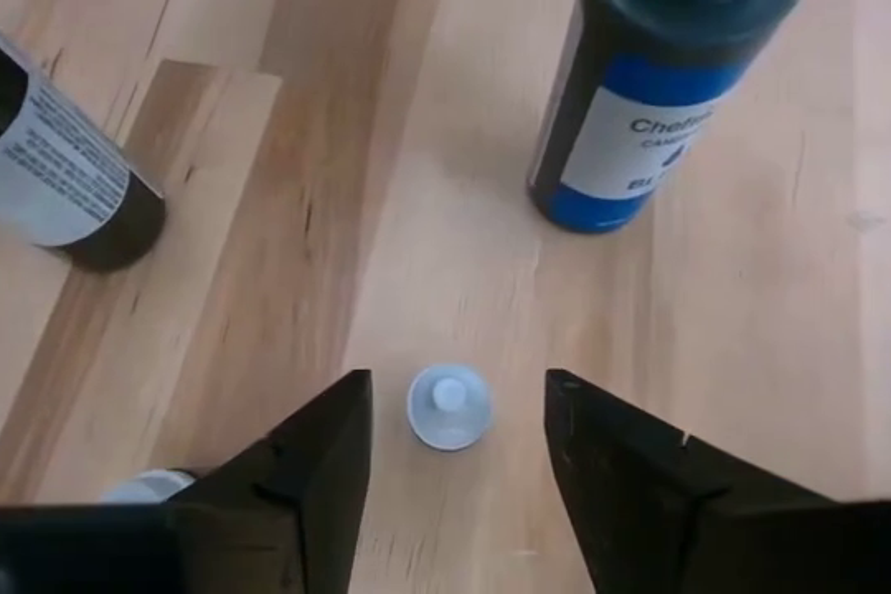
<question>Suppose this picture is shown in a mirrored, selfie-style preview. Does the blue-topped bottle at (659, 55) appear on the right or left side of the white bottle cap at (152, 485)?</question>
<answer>Left</answer>
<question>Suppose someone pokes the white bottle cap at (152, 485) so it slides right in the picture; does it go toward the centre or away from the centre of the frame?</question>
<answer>Toward the centre</answer>
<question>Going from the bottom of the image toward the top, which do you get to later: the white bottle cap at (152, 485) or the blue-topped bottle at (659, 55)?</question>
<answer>The blue-topped bottle</answer>
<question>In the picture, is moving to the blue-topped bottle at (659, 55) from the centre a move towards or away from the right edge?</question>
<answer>Towards</answer>
